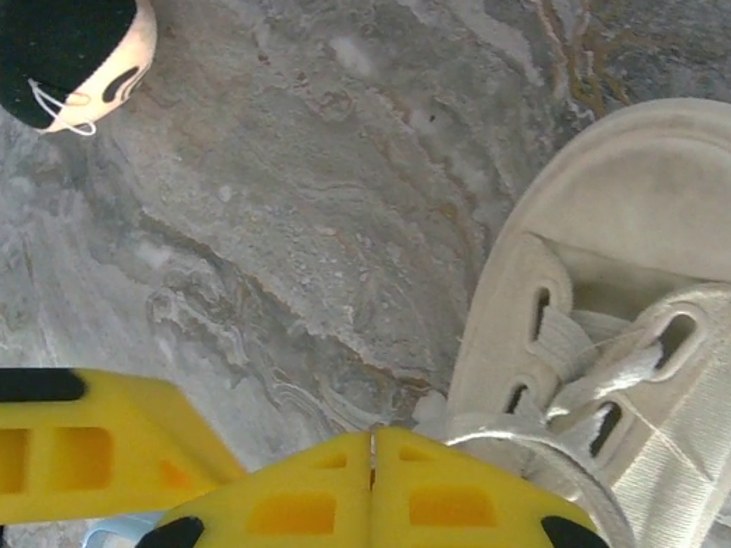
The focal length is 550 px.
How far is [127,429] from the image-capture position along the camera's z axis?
0.336 feet

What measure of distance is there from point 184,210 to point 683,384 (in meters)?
0.298

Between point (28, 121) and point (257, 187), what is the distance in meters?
0.155

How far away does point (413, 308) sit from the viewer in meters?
0.257

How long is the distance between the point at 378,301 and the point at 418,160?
0.070 m

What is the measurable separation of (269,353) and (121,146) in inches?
8.03

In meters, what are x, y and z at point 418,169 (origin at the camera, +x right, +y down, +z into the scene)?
(0.024, -0.049, 0.254)

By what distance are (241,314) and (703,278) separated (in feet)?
0.800

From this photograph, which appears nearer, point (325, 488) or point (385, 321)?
point (325, 488)

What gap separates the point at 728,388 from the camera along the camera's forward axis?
14.7 centimetres

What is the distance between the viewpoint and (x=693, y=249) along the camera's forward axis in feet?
0.480

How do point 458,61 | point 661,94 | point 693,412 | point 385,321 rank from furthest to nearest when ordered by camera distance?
point 385,321, point 458,61, point 661,94, point 693,412

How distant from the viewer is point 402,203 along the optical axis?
0.259 metres

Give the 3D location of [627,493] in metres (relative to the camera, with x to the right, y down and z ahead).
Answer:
(0.072, 0.060, 0.151)

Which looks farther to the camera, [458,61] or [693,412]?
[458,61]

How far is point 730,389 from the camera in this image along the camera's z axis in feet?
0.483

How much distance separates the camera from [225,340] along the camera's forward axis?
0.334 m

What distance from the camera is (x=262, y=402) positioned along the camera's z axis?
31.6 cm

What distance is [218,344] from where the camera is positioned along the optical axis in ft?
1.106

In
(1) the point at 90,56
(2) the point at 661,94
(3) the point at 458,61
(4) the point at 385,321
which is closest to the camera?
(2) the point at 661,94

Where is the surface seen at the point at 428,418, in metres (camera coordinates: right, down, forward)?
(0.029, 0.066, 0.254)

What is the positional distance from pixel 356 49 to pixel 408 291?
0.125 meters
